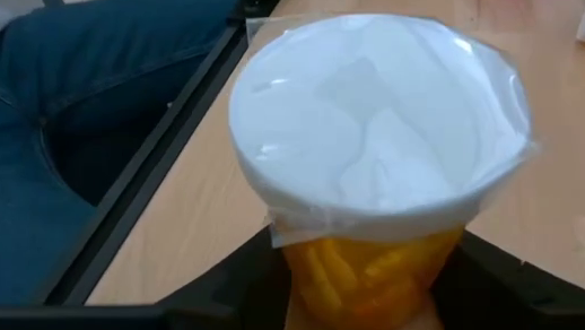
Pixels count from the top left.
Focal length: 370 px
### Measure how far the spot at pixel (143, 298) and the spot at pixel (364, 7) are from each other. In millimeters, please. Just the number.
149

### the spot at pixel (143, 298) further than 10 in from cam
No

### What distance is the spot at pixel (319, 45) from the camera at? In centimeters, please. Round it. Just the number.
6

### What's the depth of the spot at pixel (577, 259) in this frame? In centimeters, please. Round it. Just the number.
9

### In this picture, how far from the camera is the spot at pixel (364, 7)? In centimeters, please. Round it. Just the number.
17

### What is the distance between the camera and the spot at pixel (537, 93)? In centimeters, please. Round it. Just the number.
12

